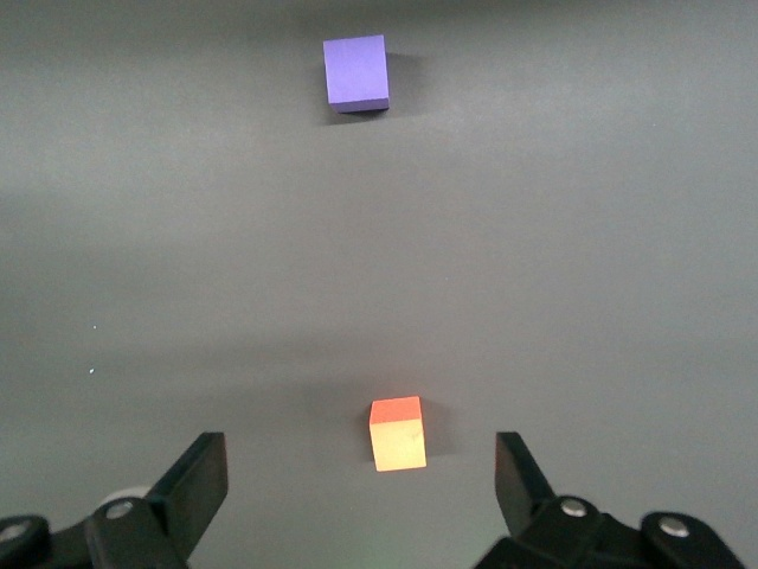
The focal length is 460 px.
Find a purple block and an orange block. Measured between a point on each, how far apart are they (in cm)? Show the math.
Purple block: pixel (357, 72), depth ~ 45.8 cm
Orange block: pixel (398, 434), depth ~ 53.4 cm
Gap in the image plane ~ 38.9 cm
Depth gap = 53.4 - 45.8 = 7.6 cm
Straight-line distance = sqrt(gap in the image plane**2 + depth gap**2) = sqrt(38.9**2 + 7.6**2) = 39.6 cm
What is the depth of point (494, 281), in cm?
55.0
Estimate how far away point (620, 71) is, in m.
0.497
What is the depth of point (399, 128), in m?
0.520
